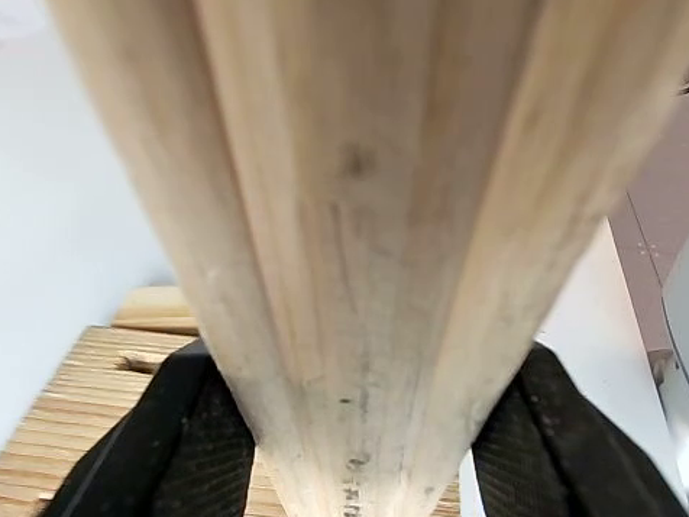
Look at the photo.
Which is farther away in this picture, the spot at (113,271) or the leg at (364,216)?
the spot at (113,271)
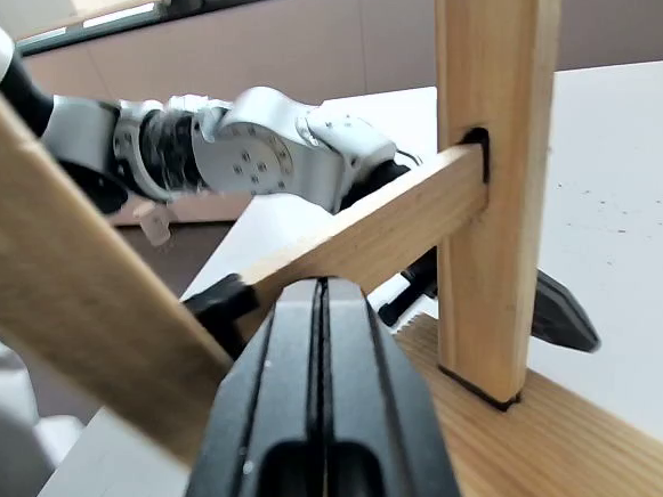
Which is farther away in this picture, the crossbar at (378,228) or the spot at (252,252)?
the spot at (252,252)
